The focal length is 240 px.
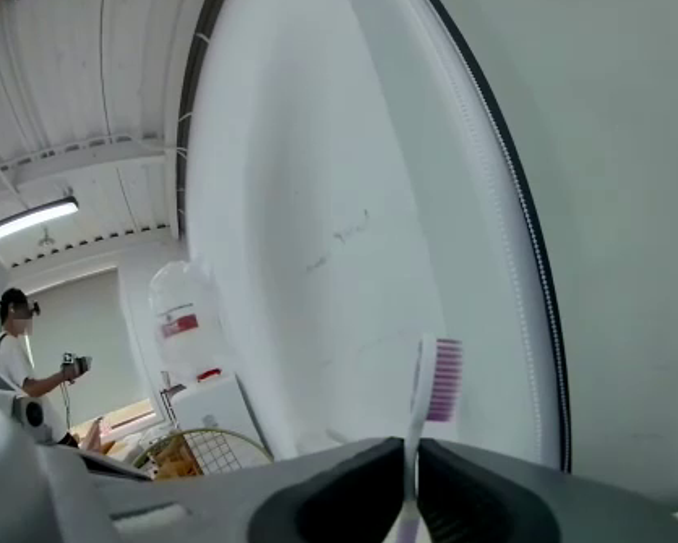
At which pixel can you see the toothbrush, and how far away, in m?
(422, 399), 0.085 m

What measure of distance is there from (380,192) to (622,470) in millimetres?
334

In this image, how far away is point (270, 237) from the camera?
34.2cm

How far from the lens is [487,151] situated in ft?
0.562

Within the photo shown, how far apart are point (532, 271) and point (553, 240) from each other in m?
0.038

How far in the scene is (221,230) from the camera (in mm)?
677

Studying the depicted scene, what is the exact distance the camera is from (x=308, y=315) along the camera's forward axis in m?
0.270

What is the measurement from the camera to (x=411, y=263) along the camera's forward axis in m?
0.136

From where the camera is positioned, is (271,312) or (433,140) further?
(271,312)

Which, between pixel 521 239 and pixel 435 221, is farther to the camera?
pixel 521 239

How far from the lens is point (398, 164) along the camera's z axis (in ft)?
0.450

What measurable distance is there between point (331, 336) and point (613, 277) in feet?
0.842

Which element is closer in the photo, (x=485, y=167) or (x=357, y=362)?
(x=485, y=167)

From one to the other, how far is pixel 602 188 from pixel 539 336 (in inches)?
5.31

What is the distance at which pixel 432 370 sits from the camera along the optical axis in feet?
0.282

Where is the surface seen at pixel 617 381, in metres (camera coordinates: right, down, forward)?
(0.228, 0.086, 0.106)

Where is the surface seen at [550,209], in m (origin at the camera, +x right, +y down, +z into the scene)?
(0.174, -0.062, 0.159)

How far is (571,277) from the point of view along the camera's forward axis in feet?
0.478
